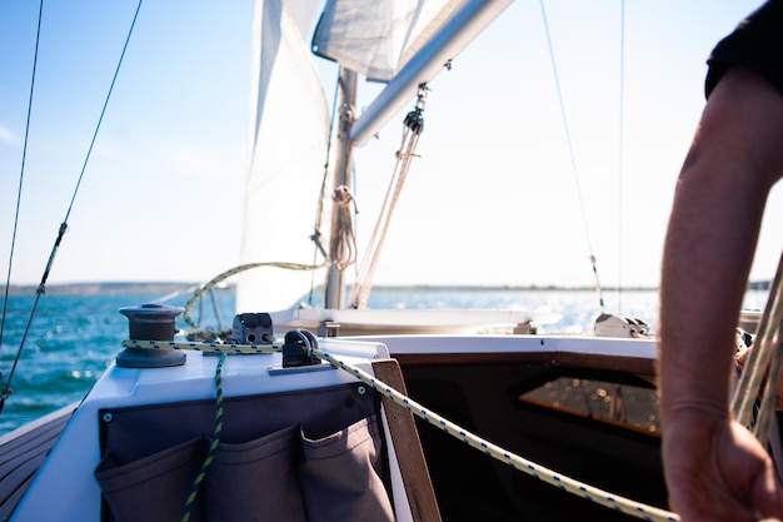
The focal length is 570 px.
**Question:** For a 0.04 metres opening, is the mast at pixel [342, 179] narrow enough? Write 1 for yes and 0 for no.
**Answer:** 0

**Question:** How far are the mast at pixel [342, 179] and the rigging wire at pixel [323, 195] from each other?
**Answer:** 0.15 metres.

